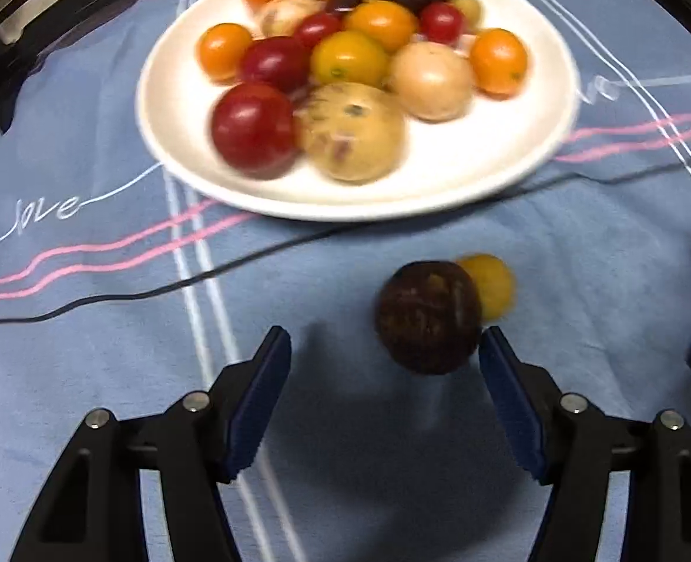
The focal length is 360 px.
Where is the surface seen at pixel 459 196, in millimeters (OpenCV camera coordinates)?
(40, -30, 121)

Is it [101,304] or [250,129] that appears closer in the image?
[250,129]

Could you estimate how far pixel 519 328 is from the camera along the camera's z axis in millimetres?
139

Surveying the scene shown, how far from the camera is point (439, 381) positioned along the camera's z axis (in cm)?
13.6

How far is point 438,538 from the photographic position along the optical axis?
114 mm

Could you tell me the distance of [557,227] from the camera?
147 mm

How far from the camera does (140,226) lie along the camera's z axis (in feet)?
0.549

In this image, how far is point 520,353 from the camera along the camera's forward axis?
0.445ft

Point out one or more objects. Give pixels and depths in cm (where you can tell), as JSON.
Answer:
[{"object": "small yellow fruit", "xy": [492, 285], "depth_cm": 12.7}, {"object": "white plate", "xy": [442, 174], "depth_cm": 15.4}, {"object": "dark brown fruit", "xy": [427, 317], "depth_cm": 11.5}, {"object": "thin black cable", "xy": [146, 294]}]

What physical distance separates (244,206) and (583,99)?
209 mm

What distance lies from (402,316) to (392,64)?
12.3 centimetres

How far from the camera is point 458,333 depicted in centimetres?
11.4

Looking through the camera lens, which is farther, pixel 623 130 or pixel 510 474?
pixel 623 130

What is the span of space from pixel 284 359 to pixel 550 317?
0.111 m

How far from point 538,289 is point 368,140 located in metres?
0.097

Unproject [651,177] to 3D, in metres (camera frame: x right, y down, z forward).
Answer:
(0.180, -0.055, 0.149)

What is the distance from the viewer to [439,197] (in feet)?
0.397

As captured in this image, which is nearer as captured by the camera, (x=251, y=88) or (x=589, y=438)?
(x=589, y=438)
